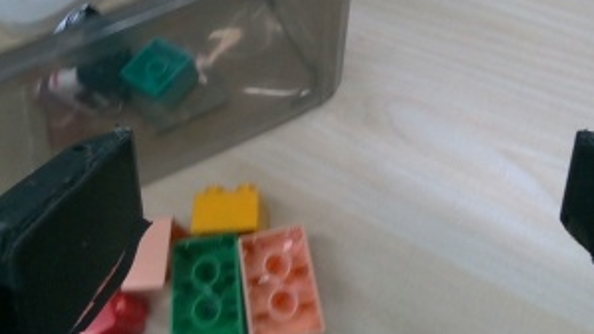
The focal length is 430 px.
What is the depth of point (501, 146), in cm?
24.0
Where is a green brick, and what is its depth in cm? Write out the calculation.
Position in the image: (207, 307)
Opposite edges: (173, 293), (241, 293)
Apparent size = 241 - 173 = 68 px
True size: about 3.1 cm
Depth = focal length * true size / apparent size = 430 * 3.1 / 68 = 19.6 cm
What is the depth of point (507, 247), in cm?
21.2
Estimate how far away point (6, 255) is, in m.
0.053
